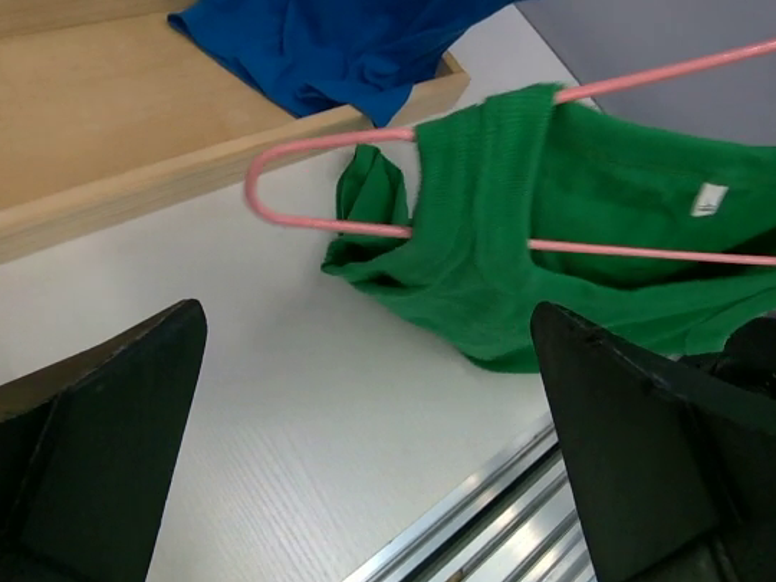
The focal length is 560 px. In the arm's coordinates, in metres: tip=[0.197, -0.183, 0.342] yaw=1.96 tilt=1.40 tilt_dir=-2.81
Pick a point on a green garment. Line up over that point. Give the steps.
Green garment: at (519, 165)
Spot straight below the gripper: (229, 480)
Gap right in the image ≈ 0.057 m
Gap up in the image ≈ 0.072 m
Image right, in the arm's axes = (cos(yaw), sin(yaw)) = (cos(1.96), sin(1.96)) = (-0.379, 0.925)
Image up, in the arm's axes = (-sin(yaw), cos(yaw)) = (-0.925, -0.379)
Move = gap right * image right + gap up * image up = 0.057 * (-0.379, 0.925) + 0.072 * (-0.925, -0.379) = (-0.088, 0.025) m
Target = tip + move = (0.197, -0.183) + (-0.088, 0.025) = (0.109, -0.158) m
Length of the move = sqrt((-0.088)^2 + 0.025^2) = 0.091 m
Lined up before the move (within 0.02 m)? 0.091 >= 0.02, so no
